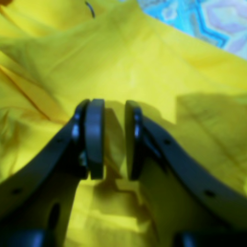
Tell me by how much point x=184, y=67 is farther from the camera than point x=179, y=205. A rough figure will do. -> Behind point x=179, y=205, at a greater camera distance, sits point x=184, y=67, by 3in.
the depth at point x=149, y=31? A rough figure will do. -> Relative to the camera, point x=149, y=31 sits at a depth of 5in.
Find the depth of point x=64, y=152. A rough figure will do. -> Relative to the camera, point x=64, y=152 sits at a depth of 3in.
Which one is deeper in the image, point x=26, y=92 or point x=77, y=33? -> Checking point x=77, y=33 against point x=26, y=92, the farther from the camera turns out to be point x=26, y=92.
Need depth of the pale yellow-orange cloth T-shirt at x=131, y=68 from the camera. A rough figure will do. -> From where the picture was taken, the pale yellow-orange cloth T-shirt at x=131, y=68 is about 5in away.
